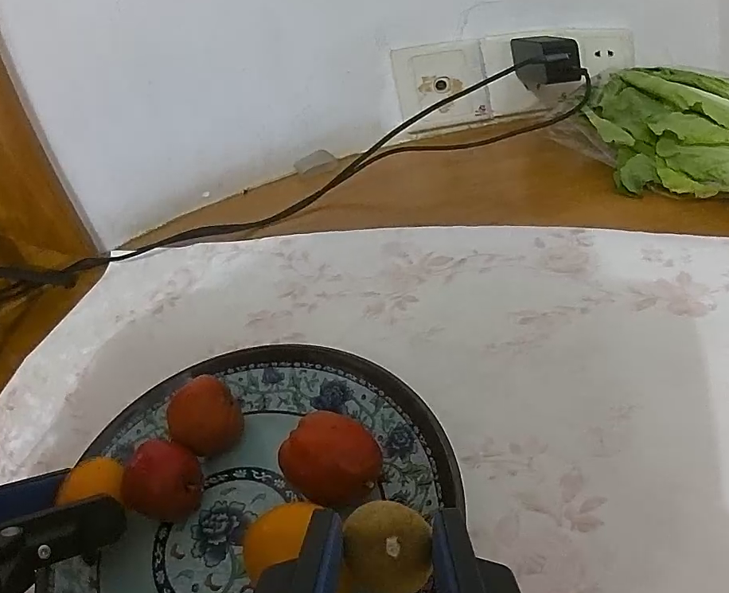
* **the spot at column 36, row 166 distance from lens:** 15.4 inches.
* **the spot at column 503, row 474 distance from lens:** 6.4 inches.
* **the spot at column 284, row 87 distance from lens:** 17.0 inches.
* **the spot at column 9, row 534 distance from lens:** 4.3 inches.
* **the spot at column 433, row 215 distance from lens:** 13.3 inches.
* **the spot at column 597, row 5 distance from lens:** 16.3 inches.
